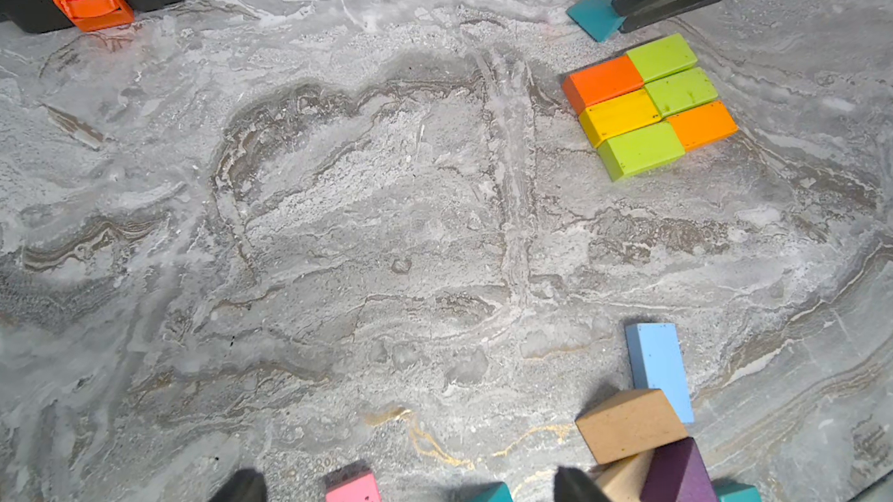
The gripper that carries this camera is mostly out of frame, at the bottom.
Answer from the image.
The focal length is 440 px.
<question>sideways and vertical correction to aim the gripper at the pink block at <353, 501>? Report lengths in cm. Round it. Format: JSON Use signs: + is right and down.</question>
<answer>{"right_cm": -3, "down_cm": 14}</answer>
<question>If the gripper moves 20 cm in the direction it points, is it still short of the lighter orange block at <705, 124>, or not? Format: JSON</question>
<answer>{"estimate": true}</answer>
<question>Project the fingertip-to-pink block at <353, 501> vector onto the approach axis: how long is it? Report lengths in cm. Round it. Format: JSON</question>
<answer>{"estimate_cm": 10}</answer>
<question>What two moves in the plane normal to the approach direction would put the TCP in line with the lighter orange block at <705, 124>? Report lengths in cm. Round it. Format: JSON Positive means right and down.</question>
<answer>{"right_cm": 24, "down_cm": -1}</answer>
